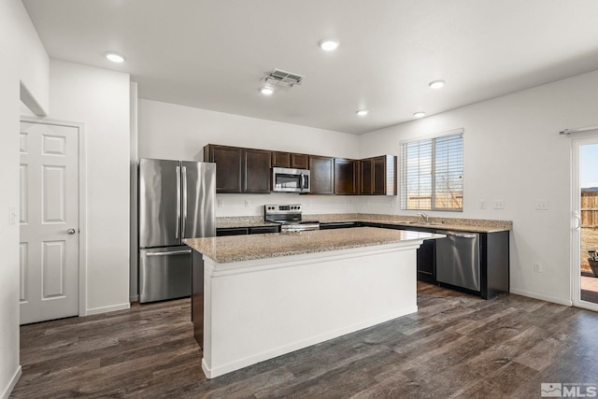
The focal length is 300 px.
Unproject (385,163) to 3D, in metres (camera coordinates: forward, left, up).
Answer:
(5.56, -1.60, 0.66)

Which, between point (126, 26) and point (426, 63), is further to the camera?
point (426, 63)

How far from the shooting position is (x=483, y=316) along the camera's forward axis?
10.5 ft

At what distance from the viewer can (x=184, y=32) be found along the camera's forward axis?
260cm

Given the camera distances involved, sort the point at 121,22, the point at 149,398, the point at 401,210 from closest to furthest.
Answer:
the point at 149,398 < the point at 121,22 < the point at 401,210

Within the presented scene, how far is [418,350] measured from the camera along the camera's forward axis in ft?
8.01

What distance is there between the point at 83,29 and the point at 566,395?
448 centimetres

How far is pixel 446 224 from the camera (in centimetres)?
455

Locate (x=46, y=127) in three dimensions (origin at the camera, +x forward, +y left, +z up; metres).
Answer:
(3.04, 2.56, 0.73)

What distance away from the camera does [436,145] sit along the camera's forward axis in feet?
16.4

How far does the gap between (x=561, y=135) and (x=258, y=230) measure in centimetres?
408

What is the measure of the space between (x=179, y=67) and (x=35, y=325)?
118 inches

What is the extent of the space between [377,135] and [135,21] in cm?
469

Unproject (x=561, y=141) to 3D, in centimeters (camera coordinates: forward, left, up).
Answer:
(357, -312, 69)

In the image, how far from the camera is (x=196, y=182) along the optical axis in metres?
3.91

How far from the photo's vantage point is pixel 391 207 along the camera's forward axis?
5.81m

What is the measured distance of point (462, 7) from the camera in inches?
88.2

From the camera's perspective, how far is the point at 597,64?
10.3 feet

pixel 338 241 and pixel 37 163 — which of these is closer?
pixel 338 241

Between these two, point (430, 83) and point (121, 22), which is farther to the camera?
point (430, 83)

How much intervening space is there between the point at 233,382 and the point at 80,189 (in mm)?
2584

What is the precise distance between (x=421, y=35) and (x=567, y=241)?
296 cm

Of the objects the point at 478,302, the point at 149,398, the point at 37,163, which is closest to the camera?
the point at 149,398
